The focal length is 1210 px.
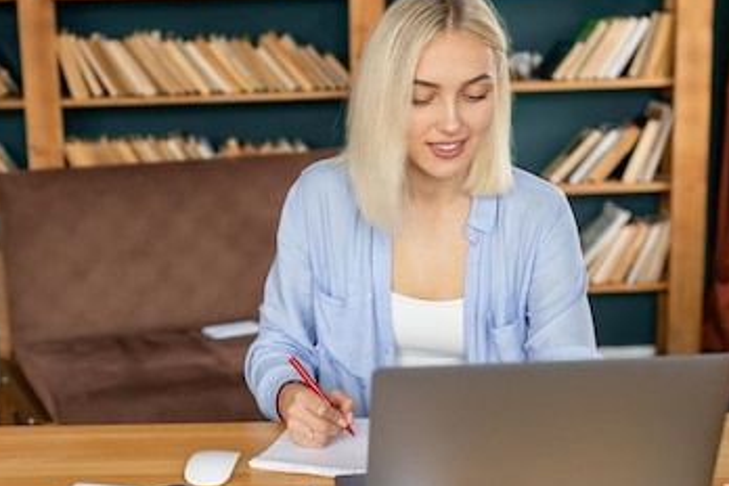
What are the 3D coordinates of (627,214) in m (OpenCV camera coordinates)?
(0.89, -0.10, 4.15)

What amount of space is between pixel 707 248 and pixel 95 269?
231cm

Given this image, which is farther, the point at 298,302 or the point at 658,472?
the point at 298,302

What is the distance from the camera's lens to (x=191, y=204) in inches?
134

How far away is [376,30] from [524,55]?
2.43m

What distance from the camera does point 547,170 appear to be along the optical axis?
425 centimetres

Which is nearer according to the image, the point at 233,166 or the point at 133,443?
the point at 133,443

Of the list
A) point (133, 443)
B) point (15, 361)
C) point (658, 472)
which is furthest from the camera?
point (15, 361)

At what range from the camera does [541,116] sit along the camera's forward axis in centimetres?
442

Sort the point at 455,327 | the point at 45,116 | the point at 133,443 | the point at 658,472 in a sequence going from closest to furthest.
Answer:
the point at 658,472 → the point at 133,443 → the point at 455,327 → the point at 45,116

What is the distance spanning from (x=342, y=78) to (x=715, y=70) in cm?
138

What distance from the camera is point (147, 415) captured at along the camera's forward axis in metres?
2.89

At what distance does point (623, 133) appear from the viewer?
162 inches

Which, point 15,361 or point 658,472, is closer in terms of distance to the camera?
point 658,472

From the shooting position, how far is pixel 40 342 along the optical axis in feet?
10.5

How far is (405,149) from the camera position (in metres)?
1.90

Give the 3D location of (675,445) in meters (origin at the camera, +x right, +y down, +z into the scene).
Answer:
(0.30, 0.20, 1.20)

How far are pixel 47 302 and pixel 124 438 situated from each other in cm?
171

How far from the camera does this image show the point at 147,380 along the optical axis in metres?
2.97

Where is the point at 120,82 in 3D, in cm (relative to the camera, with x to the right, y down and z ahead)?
(-81, -53, 395)

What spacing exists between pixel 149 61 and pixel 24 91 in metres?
0.42

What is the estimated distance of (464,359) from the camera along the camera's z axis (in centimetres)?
194

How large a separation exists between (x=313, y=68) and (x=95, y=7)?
827mm
